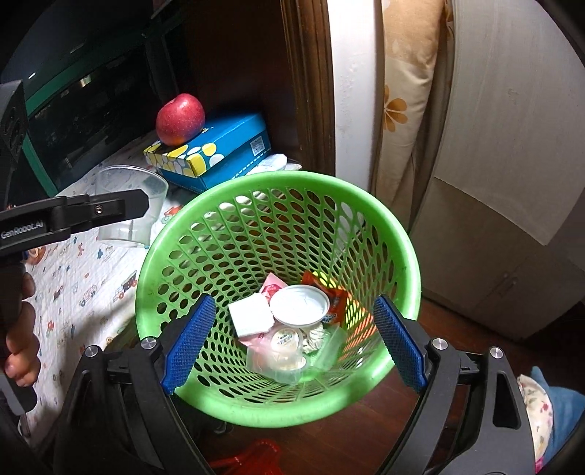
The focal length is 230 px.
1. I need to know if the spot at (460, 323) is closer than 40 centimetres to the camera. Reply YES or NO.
NO
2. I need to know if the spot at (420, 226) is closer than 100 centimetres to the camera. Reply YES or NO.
YES
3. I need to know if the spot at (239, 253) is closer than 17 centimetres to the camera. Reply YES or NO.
NO
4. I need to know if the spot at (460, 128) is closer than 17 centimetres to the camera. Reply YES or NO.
NO
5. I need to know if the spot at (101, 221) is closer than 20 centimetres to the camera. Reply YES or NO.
YES
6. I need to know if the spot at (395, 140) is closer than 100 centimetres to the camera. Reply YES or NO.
YES
